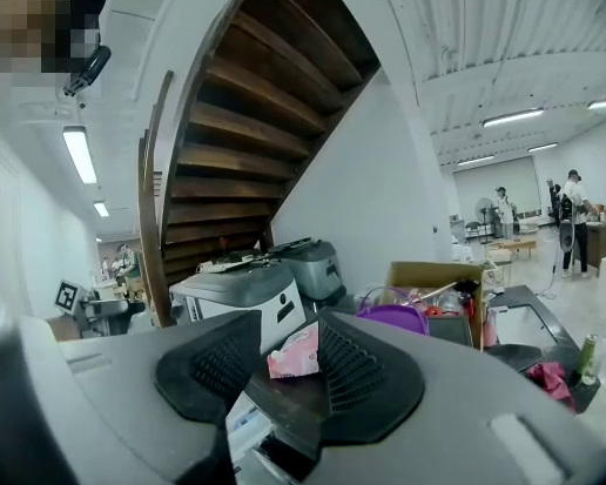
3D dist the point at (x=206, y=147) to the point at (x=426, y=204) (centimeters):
167
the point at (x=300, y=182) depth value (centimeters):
177
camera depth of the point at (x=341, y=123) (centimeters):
139
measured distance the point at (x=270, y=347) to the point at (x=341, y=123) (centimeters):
174
